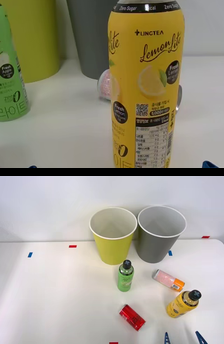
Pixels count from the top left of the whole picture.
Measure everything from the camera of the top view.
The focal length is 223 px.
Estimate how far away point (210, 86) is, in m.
0.44
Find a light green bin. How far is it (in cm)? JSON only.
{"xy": [25, 15], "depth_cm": 41.5}
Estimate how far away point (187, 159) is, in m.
0.26
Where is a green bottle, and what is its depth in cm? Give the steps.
Position in the image: (2, 77)
Opposite edges: (7, 14), (7, 121)
Apparent size = 121 − 14 = 107 px
Actual size ≈ 15.5 cm
Depth = focal length × actual size ÷ apparent size = 223 × 15.5 ÷ 107 = 32.3 cm
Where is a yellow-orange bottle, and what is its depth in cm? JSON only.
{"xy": [146, 88], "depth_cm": 17.7}
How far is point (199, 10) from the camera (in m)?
0.56
